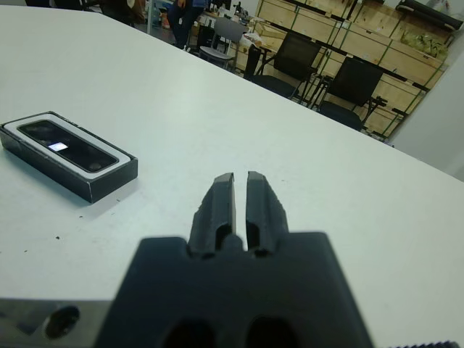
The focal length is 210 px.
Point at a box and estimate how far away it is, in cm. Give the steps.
Location: (97, 184)
Edges: (9, 122), (123, 185)
Apparent size = sqrt((123 - 9)^2 + (185 - 122)^2) = 130 px
True size: about 11.2 cm
Depth = focal length * true size / apparent size = 210 * 11.2 / 130 = 18.1 cm
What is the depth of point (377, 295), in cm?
19.3
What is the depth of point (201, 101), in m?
0.408
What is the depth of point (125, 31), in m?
0.638
